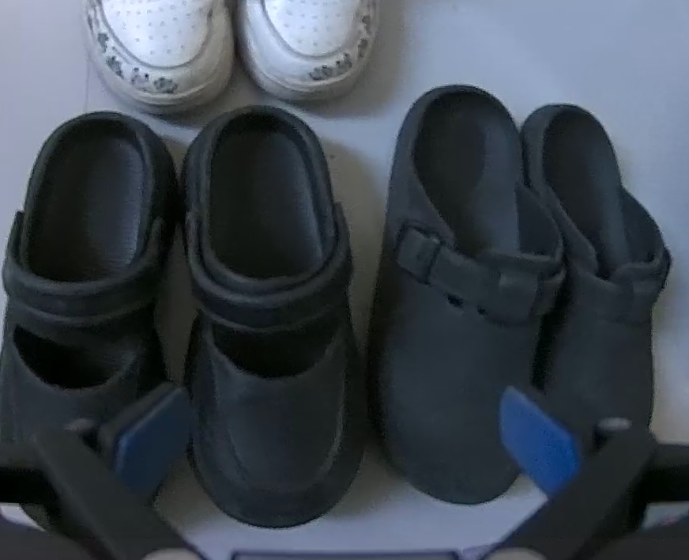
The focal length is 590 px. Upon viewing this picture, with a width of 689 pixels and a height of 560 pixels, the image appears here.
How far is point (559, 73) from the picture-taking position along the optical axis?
48.1 cm

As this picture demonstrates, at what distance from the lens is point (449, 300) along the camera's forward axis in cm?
35.0

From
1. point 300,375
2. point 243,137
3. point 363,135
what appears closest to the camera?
point 300,375

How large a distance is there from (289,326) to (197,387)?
7.6 cm

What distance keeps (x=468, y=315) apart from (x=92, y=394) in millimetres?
221

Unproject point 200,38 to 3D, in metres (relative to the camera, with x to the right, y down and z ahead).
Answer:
(-0.095, -0.157, 0.350)

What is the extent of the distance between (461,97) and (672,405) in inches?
13.36

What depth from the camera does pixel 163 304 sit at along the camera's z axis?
38.0 centimetres

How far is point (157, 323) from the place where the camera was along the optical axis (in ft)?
1.235

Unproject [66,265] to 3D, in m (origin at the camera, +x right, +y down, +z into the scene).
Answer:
(-0.163, -0.007, 0.315)

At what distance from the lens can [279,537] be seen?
378 mm

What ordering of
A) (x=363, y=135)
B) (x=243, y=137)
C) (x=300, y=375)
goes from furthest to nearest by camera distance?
(x=363, y=135) → (x=243, y=137) → (x=300, y=375)

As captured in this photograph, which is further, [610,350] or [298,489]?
[610,350]

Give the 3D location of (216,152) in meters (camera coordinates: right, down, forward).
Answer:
(-0.079, -0.078, 0.347)

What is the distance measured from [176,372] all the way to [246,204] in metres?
0.123

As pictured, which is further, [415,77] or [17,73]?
[415,77]

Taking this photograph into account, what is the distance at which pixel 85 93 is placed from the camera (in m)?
0.382

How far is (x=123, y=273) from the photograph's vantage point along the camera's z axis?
0.276 meters

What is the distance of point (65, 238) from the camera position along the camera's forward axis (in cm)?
31.9

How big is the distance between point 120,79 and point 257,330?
0.199 metres

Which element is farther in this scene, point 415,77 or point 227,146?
point 415,77

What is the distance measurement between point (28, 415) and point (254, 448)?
0.422 feet

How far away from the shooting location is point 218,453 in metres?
0.315
